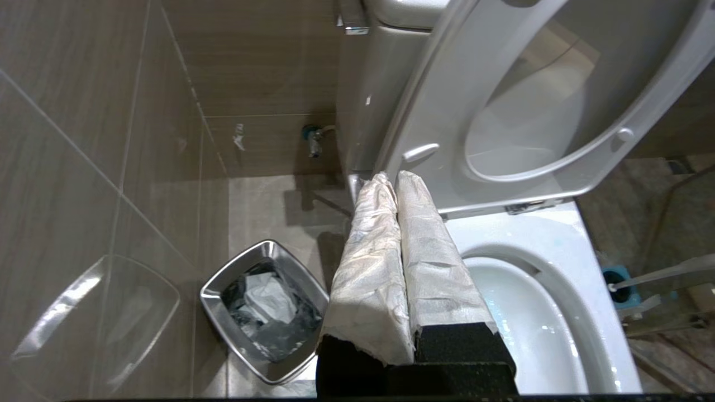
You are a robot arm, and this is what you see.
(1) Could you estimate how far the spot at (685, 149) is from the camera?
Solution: Around 51.0 inches.
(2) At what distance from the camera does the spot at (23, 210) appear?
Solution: 9.5 inches from the camera.
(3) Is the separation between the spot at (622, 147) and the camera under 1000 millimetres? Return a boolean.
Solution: True
